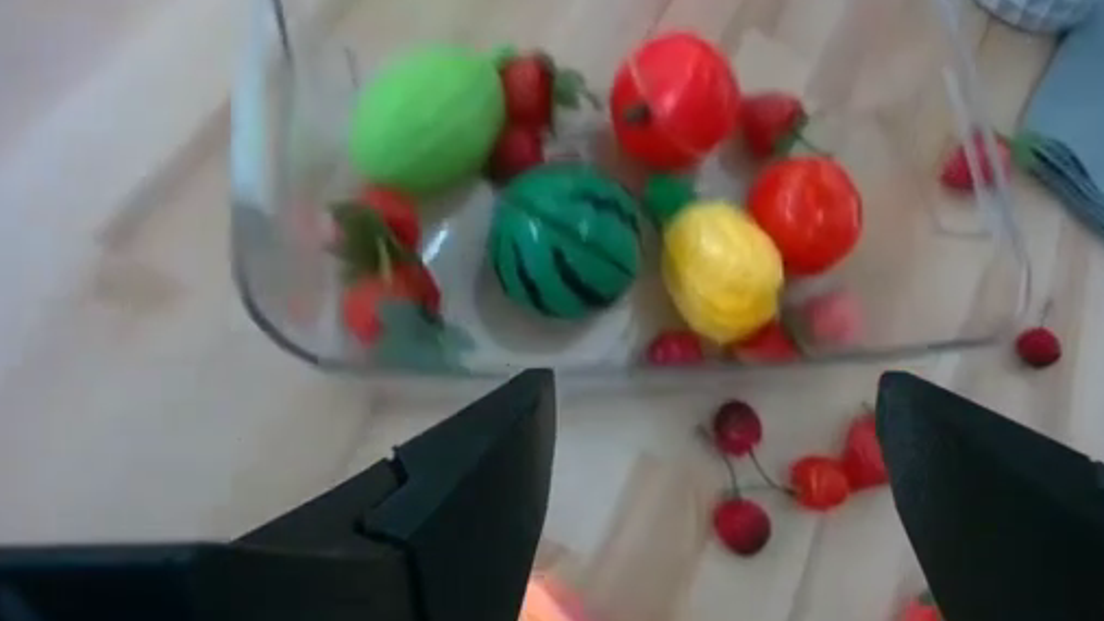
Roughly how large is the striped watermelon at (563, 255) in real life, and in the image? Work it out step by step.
Real size ~ 5.7 cm
Edges: (563, 164), (563, 317)
Size in the image = 317 - 164 = 153 px
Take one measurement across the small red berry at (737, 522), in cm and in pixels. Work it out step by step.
Real size ~ 2.4 cm
Edges: (718, 503), (761, 546)
Size in the image = sqrt((761 - 718)**2 + (546 - 503)**2) = 61 px
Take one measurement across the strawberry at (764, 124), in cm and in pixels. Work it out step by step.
Real size ~ 3.1 cm
Edges: (741, 133), (802, 110)
Size in the image = sqrt((802 - 741)**2 + (133 - 110)**2) = 65 px
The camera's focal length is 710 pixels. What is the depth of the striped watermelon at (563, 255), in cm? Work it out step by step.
Distance from the camera = focal length * real size / size in the image = 710 * 5.7 / 153 = 26.5 cm
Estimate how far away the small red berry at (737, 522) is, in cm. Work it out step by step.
Distance from the camera = focal length * real size / size in the image = 710 * 2.4 / 61 = 27.9 cm
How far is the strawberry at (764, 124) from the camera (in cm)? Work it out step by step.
Distance from the camera = focal length * real size / size in the image = 710 * 3.1 / 65 = 33.9 cm
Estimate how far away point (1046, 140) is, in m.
0.414
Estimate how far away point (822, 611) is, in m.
0.297
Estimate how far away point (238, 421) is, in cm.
25.2
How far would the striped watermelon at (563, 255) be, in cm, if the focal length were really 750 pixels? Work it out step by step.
Distance from the camera = focal length * real size / size in the image = 750 * 5.7 / 153 = 27.9 cm
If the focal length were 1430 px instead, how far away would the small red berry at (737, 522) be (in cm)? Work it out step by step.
Distance from the camera = focal length * real size / size in the image = 1430 * 2.4 / 61 = 56.3 cm
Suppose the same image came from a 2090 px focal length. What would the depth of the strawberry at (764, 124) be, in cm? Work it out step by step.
Distance from the camera = focal length * real size / size in the image = 2090 * 3.1 / 65 = 99.7 cm
